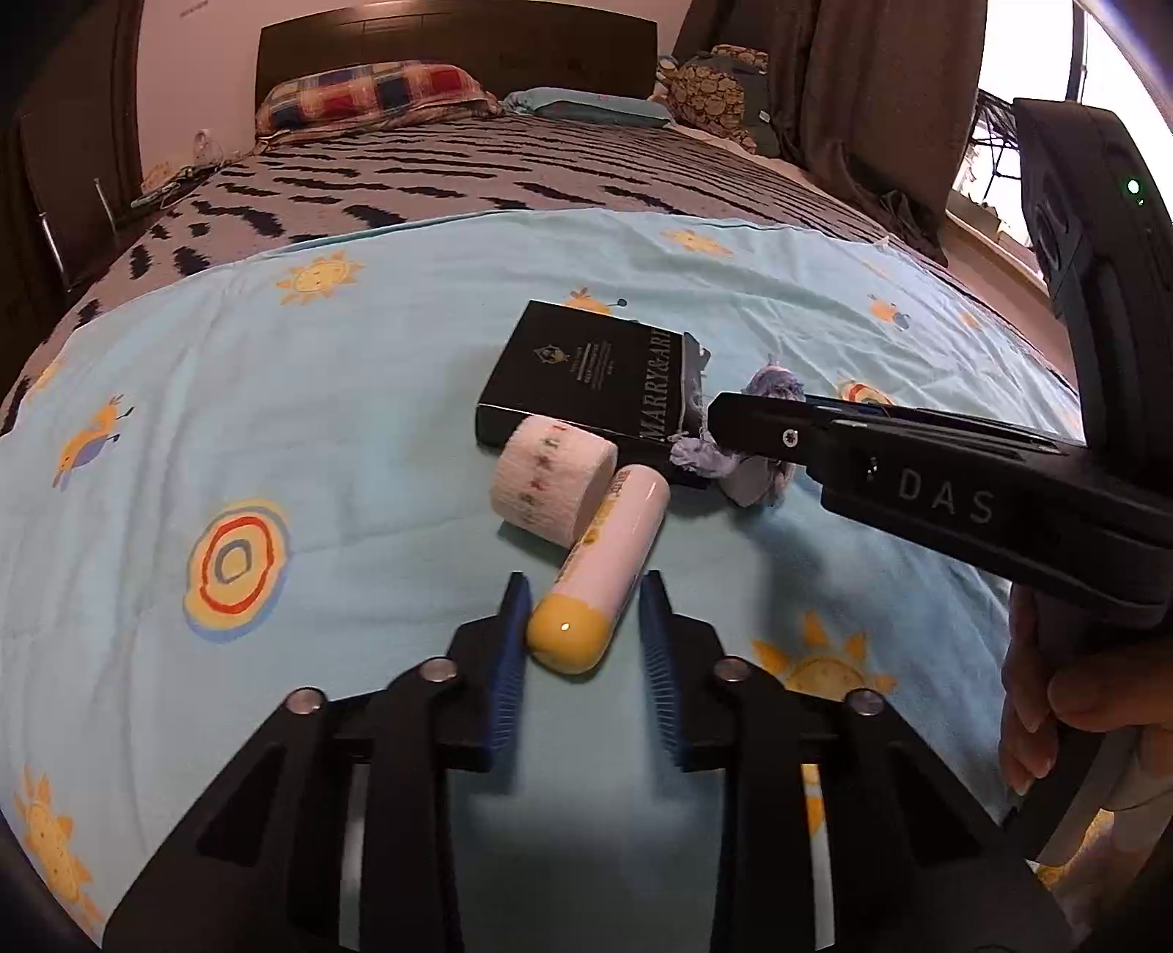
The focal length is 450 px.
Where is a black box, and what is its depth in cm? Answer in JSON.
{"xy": [594, 382], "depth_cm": 16.0}
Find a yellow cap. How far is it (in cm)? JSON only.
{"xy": [571, 632], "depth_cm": 10.3}
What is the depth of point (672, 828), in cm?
8.3
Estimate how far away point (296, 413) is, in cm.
15.7
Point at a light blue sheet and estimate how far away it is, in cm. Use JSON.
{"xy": [330, 410], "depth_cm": 16.0}
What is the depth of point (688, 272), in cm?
28.0
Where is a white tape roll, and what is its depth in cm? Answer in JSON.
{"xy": [550, 481], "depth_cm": 11.9}
